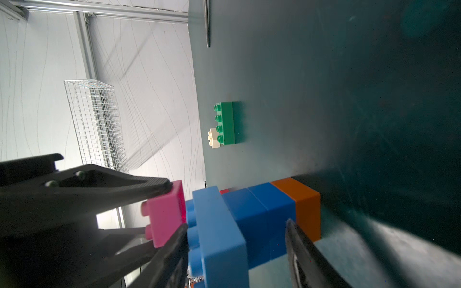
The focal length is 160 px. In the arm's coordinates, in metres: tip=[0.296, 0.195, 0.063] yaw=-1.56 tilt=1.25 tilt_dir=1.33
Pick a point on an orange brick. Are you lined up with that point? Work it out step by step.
Orange brick: at (304, 207)
Going straight down, the gripper lands at: (311, 213)
Offset right in the picture ~ 0.007 m, ignoring height (the point only appears left of the landing spot because of the viewpoint)
Offset up in the picture ~ 0.012 m
Picture right, in the arm's axes = (cos(yaw), sin(yaw)) = (cos(-1.56), sin(-1.56)) = (0.011, -1.000)
Picture up, in the arm's axes = (-sin(yaw), cos(yaw)) = (1.000, 0.011)
Move = offset right * picture right + offset up * picture up = 0.007 * (0.011, -1.000) + 0.012 * (1.000, 0.011) = (0.012, -0.007) m
Target = tip + move = (0.296, 0.195) + (0.012, -0.007) = (0.308, 0.188) m
Length of the move = sqrt(0.012**2 + (-0.007)**2) = 0.014 m
Lined up (within 0.02 m)? 0.014 < 0.02, so yes
